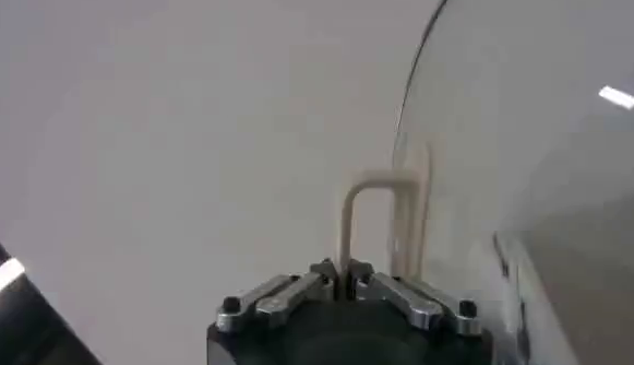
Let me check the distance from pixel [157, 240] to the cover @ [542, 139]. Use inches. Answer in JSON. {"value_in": 34}
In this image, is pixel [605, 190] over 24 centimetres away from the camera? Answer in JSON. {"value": true}
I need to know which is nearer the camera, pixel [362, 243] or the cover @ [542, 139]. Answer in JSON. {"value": "cover @ [542, 139]"}
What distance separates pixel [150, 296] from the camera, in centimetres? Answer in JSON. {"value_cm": 104}
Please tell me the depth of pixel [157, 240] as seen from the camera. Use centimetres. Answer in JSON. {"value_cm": 92}
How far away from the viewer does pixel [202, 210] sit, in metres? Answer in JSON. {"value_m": 0.81}
